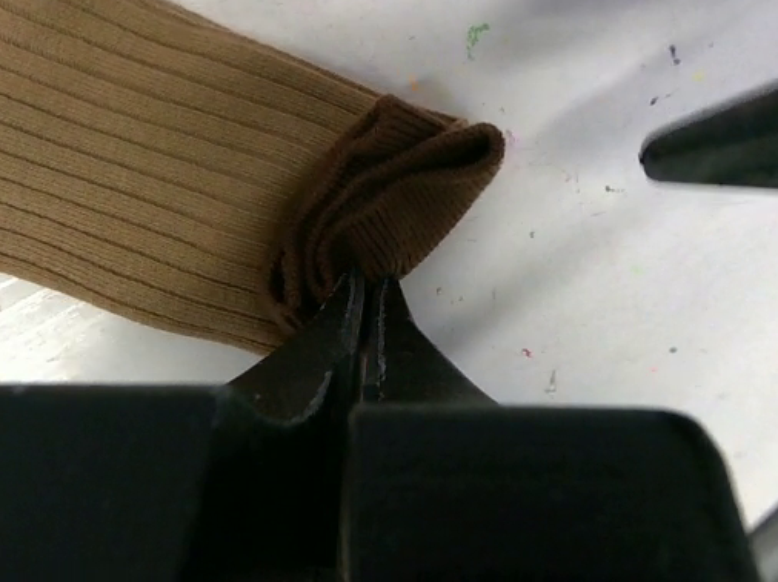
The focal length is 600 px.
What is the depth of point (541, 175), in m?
0.176
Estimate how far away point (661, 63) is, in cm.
18.5
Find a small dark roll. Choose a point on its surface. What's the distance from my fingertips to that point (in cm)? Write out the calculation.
Where the fingertips would meet: at (373, 289), depth ≈ 14.9 cm
Small dark roll: at (388, 201), depth ≈ 14.1 cm
Forward = object depth - fingertip depth = 14.1 - 14.9 = -0.8 cm
Right of the fingertips ≈ 0.4 cm
Down from the fingertips ≈ -2.1 cm
Total distance = sqrt(forward^2 + right^2 + down^2) = sqrt((-0.8)^2 + 0.4^2 + (-2.1)^2) = 2.3 cm
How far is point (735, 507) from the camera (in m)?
0.031
